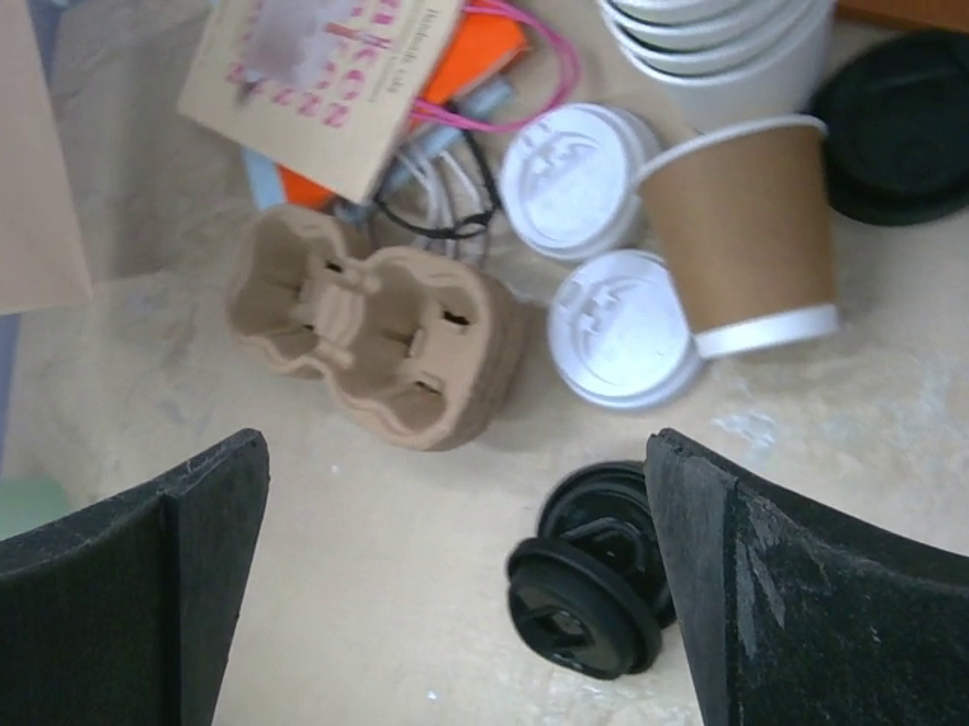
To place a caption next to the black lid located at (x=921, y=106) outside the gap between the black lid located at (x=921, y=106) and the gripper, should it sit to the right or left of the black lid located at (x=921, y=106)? Right.
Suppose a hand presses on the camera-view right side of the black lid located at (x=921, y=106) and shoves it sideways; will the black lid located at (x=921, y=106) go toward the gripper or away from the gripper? Toward the gripper.
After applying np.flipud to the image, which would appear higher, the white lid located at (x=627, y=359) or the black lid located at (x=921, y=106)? The white lid.
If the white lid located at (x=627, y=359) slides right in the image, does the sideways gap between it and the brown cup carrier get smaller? No.
